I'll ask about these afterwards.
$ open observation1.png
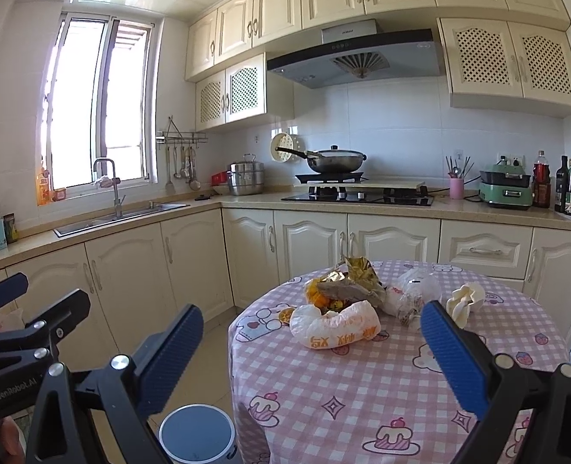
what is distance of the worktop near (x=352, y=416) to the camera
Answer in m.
About 0.227 metres.

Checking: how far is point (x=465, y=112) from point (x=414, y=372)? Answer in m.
About 1.504 metres.

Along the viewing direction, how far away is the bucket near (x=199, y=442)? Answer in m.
About 0.700 metres.

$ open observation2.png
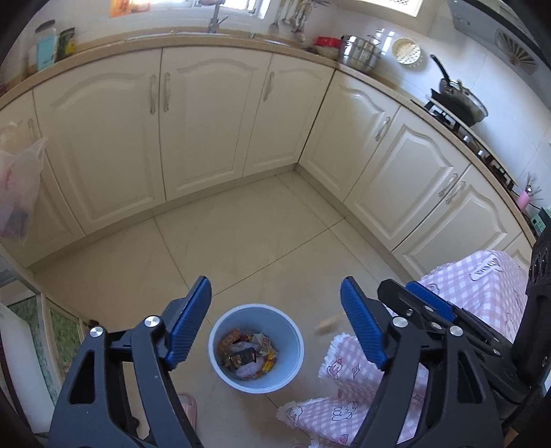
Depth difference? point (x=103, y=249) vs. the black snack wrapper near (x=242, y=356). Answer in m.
About 0.152 metres.

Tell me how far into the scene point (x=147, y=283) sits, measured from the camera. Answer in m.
About 0.719 metres.

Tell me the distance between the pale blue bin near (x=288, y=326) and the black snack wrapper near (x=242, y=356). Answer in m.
About 0.198 metres.

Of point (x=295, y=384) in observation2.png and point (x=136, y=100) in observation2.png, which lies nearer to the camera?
Point (x=136, y=100) in observation2.png.

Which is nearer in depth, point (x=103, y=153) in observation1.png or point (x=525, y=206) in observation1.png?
Point (x=525, y=206) in observation1.png.

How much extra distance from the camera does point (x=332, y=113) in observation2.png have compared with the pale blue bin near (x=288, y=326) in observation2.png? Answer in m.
About 0.491 metres.

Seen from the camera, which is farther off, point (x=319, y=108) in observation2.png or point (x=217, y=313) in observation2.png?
Point (x=319, y=108) in observation2.png.

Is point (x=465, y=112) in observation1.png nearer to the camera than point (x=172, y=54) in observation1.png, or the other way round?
Point (x=465, y=112) in observation1.png.

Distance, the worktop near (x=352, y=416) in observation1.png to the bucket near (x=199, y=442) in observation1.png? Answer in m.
About 0.832 metres.

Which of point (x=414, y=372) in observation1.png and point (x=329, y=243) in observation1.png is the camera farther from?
Point (x=329, y=243) in observation1.png.

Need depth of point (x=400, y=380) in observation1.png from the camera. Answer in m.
About 0.268 metres.

